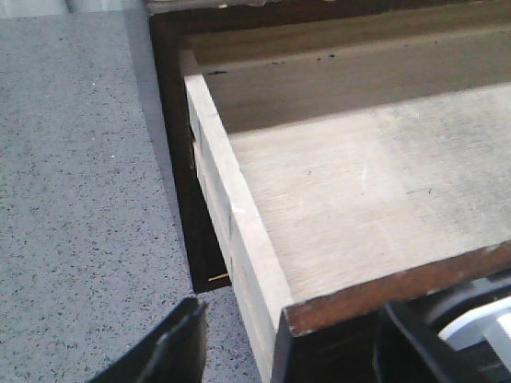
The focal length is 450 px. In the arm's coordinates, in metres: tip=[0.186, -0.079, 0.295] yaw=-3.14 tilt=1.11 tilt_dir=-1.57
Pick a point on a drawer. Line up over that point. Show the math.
Drawer: at (393, 154)
Where the gripper would land: (291, 350)
Gap right in the picture ≈ 0.064 m
Gap up in the picture ≈ 0.159 m
Picture right, in the arm's axes = (cos(yaw), sin(yaw)) = (cos(-3.14), sin(-3.14)) = (-1.000, -0.002)
Picture up, in the arm's axes = (-sin(yaw), cos(yaw)) = (0.002, -1.000)
Move = gap right * picture right + gap up * picture up = 0.064 * (-1.000, -0.002) + 0.159 * (0.002, -1.000) = (-0.064, -0.159) m
Target = tip + move = (0.186, -0.079) + (-0.064, -0.159) = (0.122, -0.238) m
Distance to move = sqrt((-0.064)^2 + (-0.159)^2) = 0.171 m
Lined up before moving (within 0.02 m)? 0.171 >= 0.02, so no
